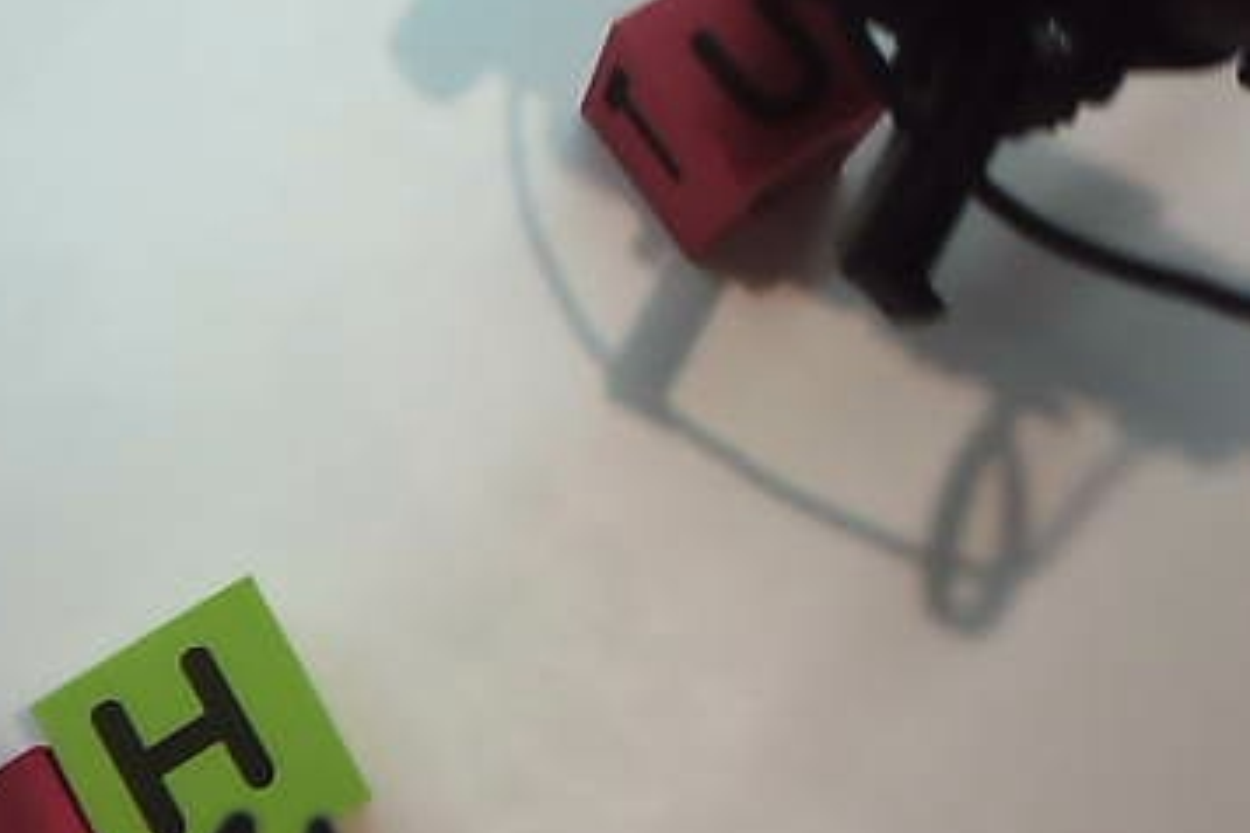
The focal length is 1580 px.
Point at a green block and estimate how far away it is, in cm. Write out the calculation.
Position in the image: (201, 722)
Edges: (86, 812), (315, 690)
Size in the image = sqrt((315 - 86)^2 + (812 - 690)^2) = 259 px
Physical size ≈ 5.0 cm
Distance = focal length * physical size / size in the image = 1580 * 5.0 / 259 = 30.5 cm
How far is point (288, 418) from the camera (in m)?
0.393
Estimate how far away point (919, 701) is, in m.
0.379
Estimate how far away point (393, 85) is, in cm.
42.4
